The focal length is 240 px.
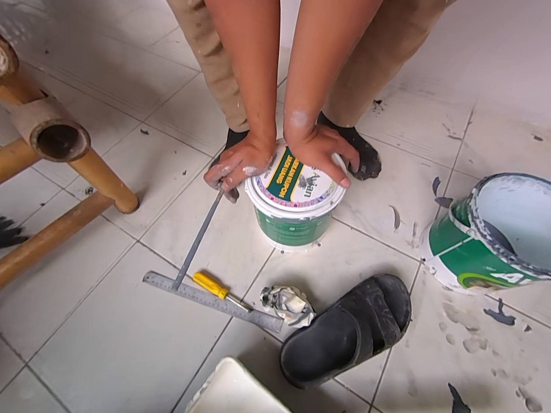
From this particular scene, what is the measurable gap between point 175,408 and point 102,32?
5.055 ft

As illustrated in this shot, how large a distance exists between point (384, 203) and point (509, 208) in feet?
0.784

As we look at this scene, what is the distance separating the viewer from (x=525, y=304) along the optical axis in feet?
1.696

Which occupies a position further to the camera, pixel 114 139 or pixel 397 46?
pixel 114 139

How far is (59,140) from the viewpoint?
0.380 metres

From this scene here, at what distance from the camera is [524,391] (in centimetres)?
42.8

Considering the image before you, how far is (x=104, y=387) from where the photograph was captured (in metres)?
0.455

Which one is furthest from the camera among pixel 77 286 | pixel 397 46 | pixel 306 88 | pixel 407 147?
pixel 407 147

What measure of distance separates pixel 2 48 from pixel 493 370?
860mm

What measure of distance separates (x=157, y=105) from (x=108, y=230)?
0.465m

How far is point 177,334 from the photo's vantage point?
1.686ft

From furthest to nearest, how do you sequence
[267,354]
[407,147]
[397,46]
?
1. [407,147]
2. [267,354]
3. [397,46]

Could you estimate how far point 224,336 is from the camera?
49.1 centimetres

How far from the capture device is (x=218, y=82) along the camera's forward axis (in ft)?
1.722

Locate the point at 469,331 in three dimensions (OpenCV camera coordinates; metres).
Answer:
(0.385, 0.249, 0.476)

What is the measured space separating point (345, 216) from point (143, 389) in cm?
55.9

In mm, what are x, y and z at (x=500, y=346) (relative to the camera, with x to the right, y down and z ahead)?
(436, 271, 464)

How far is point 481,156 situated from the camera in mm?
687

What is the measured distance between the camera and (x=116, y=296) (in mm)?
541

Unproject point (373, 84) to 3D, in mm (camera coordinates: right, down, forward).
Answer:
(206, -258, 504)

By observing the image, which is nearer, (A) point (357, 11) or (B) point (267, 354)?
(A) point (357, 11)

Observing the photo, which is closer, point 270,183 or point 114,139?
point 270,183

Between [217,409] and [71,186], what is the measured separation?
0.682 meters
